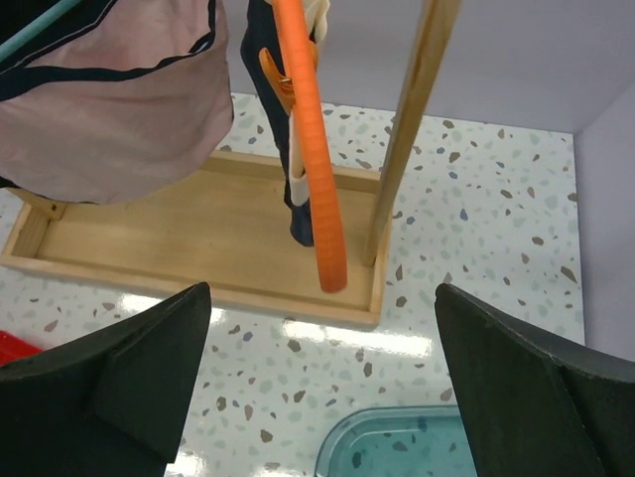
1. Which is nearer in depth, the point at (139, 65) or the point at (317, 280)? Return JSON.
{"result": "point at (139, 65)"}
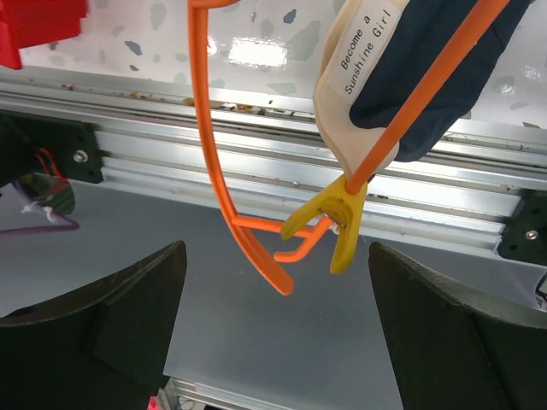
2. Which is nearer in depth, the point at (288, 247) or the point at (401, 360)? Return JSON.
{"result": "point at (401, 360)"}
